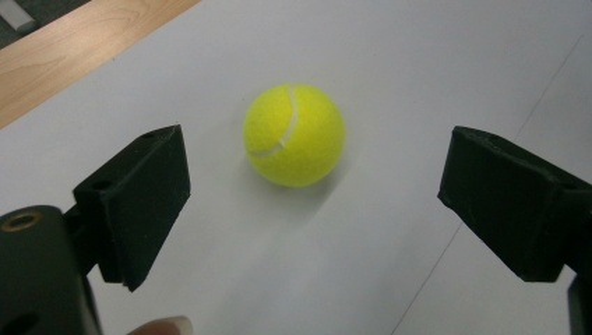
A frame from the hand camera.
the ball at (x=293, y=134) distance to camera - 16.7 cm
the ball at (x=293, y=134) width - 6.2 cm
